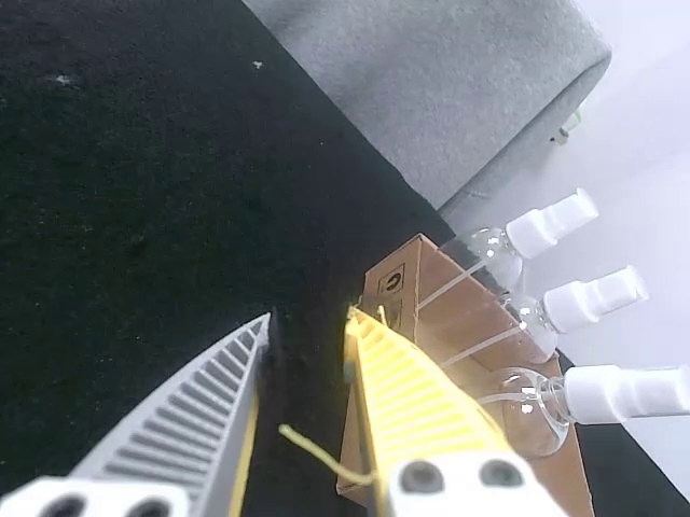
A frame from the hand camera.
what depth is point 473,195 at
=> Around 70.8 cm
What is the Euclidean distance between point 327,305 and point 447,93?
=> Around 40.8 cm
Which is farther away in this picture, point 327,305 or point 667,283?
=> Point 667,283
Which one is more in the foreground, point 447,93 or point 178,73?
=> Point 178,73
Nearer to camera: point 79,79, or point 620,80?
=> Point 79,79
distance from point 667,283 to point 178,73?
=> Around 122.8 cm
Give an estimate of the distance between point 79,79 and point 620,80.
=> Around 180.0 cm
